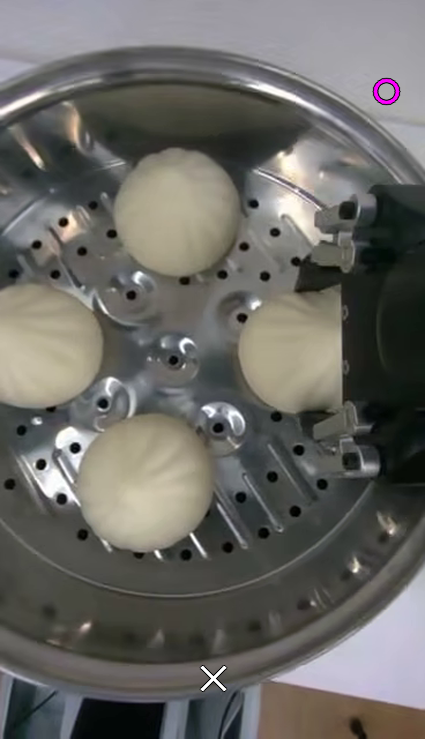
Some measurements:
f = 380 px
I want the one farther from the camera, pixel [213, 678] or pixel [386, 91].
pixel [386, 91]
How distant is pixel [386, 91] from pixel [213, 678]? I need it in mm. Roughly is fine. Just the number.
508
